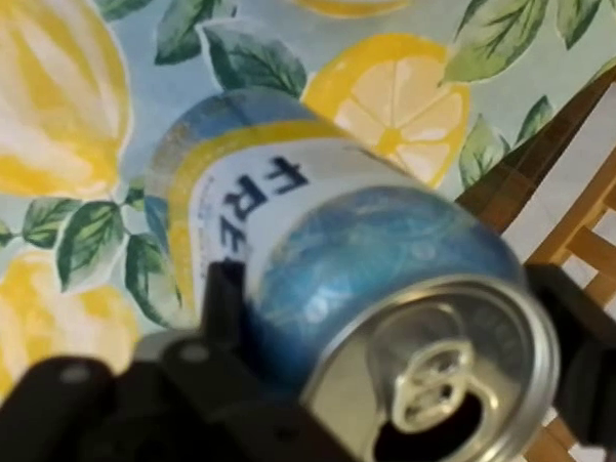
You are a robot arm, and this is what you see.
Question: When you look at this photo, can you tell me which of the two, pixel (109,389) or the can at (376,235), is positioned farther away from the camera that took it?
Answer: the can at (376,235)

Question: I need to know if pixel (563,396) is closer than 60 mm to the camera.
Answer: nope

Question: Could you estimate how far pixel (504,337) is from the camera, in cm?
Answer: approximately 14.6 cm

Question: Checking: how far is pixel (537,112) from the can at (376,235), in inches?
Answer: approximately 7.6 in

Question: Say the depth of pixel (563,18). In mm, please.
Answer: approximately 299 mm

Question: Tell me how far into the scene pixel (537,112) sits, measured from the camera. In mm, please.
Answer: approximately 313 mm

